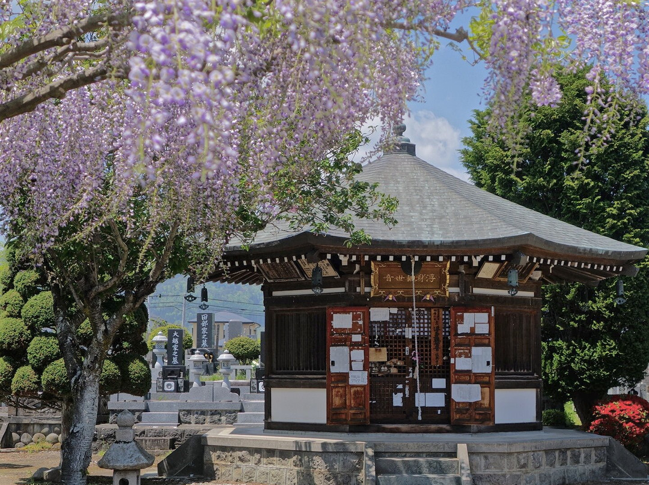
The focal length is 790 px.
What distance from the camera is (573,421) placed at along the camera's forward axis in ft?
63.5

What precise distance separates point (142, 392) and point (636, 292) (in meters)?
9.99

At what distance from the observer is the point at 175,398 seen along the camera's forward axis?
20797 millimetres

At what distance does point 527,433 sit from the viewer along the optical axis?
12.7 meters

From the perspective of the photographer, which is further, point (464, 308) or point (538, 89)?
point (464, 308)

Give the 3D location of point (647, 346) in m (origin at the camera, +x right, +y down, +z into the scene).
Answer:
(6.53, 2.11, 15.97)

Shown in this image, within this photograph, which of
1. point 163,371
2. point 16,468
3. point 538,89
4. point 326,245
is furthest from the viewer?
point 163,371

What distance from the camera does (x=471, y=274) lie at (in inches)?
488

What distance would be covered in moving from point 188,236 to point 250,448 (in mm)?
4064

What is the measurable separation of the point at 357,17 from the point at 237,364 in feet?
102

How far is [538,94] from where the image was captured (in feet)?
19.5

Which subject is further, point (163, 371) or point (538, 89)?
point (163, 371)

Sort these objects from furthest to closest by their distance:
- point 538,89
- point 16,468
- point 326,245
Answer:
point 16,468 > point 326,245 > point 538,89

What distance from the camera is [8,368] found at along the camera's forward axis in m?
14.3

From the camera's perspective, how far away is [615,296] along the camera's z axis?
52.8 feet

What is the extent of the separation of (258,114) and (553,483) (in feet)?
25.5

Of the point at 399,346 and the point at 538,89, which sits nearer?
the point at 538,89

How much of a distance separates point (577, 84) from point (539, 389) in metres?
7.02

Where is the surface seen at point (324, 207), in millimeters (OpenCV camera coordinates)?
(4, -513, 11727)

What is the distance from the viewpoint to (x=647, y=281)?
52.9ft

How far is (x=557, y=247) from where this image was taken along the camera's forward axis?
1177 centimetres

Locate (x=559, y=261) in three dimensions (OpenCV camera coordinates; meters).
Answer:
(3.75, 0.30, 12.60)

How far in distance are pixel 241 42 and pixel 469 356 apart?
25.0 feet
